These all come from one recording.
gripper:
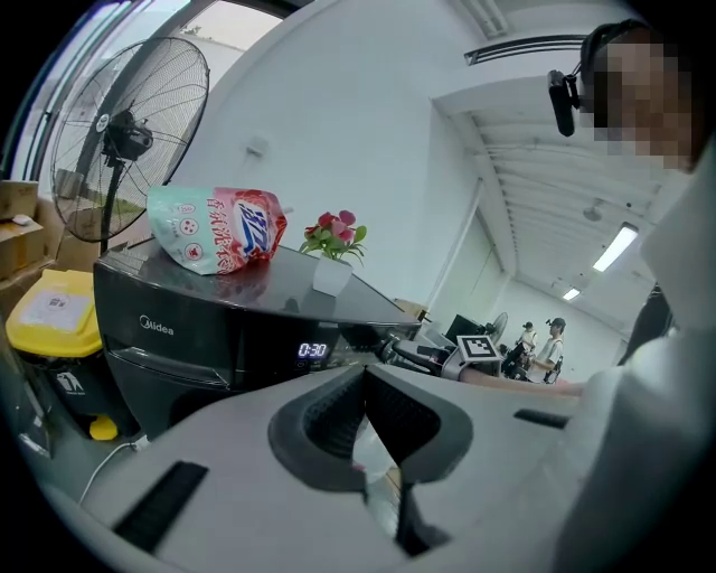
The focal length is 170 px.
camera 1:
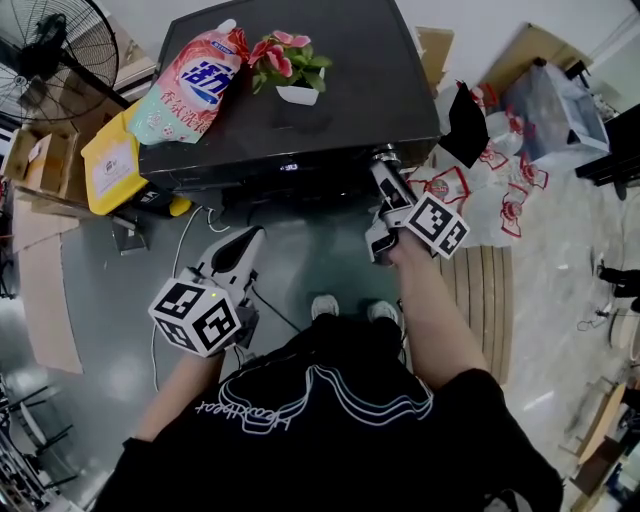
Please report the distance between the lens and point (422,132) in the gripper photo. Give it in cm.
100.9 centimeters

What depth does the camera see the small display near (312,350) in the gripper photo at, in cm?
23.0 centimeters

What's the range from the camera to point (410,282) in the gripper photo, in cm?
159.6 centimeters

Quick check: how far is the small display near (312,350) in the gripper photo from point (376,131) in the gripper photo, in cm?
125.2 centimeters

